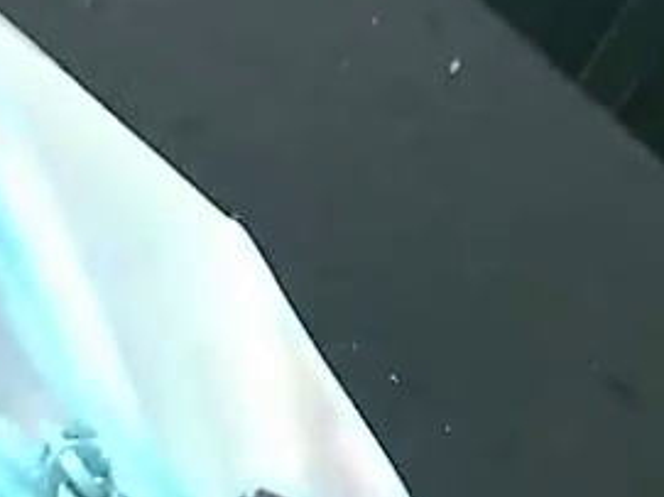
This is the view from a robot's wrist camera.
Input: Would you say the spot at pixel (309, 23) lies more than 20 centimetres from where the camera is? (Y/N)
Output: Y
Input: In the actual world, the spot at pixel (407, 42) is how far from the spot at pixel (309, 23), in cm? No need to be exact. Spell it out.
Output: Four centimetres
Input: Please report the distance between the lens and the spot at pixel (608, 197). (in cm) No need to be exact. Spell it out.
Output: Forty-six centimetres
Input: Looking at this photo, is the spot at pixel (584, 461) farther from the camera than the spot at pixel (579, 219)? (Y/N)
Output: N
